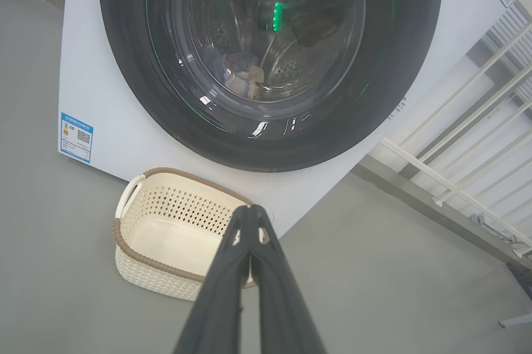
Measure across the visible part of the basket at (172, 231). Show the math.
Physical size ≈ 23.2 cm
Edges: (146, 288), (197, 177)
Apparent size = √((197 - 146)² + (288 - 177)²) = 122 px
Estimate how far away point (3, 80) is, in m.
0.613
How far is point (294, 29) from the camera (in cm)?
40.4
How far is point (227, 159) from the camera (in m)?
0.465
